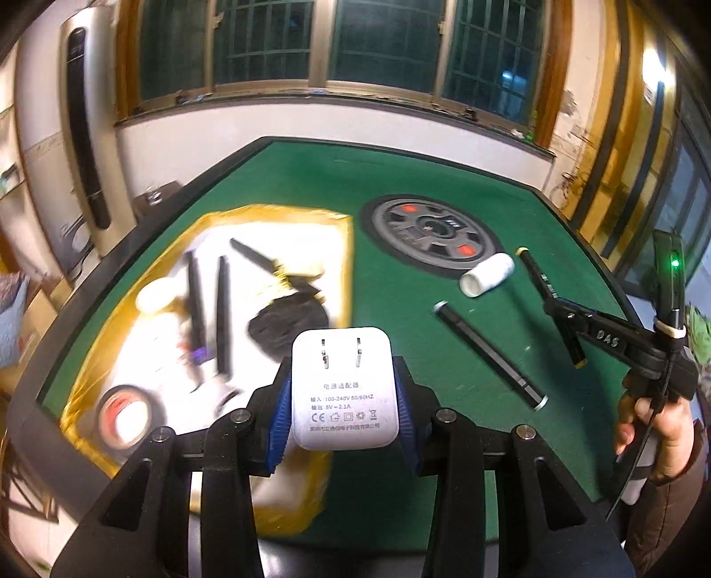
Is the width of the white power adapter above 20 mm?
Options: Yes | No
Yes
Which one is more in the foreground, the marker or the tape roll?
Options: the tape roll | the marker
the tape roll
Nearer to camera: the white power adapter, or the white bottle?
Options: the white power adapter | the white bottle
the white power adapter
